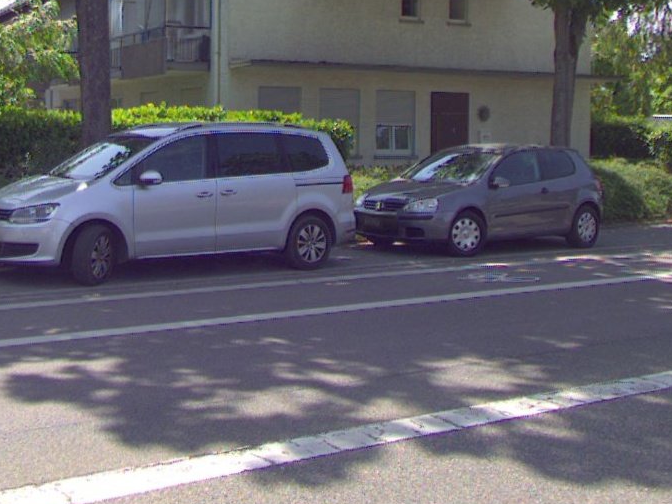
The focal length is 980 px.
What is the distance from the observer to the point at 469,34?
28.6 metres

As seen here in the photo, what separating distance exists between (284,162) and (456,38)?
1764 centimetres

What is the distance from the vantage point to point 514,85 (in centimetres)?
2964

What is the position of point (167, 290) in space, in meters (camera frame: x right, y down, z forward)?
(-1.62, 0.38, 9.53)

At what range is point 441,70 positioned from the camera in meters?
28.2

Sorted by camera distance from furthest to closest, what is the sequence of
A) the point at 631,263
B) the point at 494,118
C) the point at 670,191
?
the point at 494,118, the point at 670,191, the point at 631,263

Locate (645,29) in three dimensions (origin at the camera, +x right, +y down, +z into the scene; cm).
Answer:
(1049, -747, 3636)

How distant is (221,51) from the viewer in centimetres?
2434

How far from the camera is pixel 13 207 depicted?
10021mm

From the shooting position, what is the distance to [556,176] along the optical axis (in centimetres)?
1520

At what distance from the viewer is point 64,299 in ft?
29.5

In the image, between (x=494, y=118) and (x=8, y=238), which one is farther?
(x=494, y=118)

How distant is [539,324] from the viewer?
26.9ft

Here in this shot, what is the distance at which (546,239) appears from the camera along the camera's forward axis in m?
15.5

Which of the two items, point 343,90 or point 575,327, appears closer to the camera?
point 575,327

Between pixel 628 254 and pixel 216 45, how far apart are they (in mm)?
13643

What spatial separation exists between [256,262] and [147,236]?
1658 millimetres

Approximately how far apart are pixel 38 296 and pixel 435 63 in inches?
744

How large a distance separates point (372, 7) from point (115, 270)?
57.5 feet

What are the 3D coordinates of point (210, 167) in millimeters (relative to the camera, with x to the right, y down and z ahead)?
(-1422, -907, 11208)

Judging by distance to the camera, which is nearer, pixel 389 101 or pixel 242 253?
pixel 242 253

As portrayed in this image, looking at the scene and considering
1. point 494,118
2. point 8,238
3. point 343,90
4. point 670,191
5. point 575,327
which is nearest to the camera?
point 575,327

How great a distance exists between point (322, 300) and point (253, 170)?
2841mm
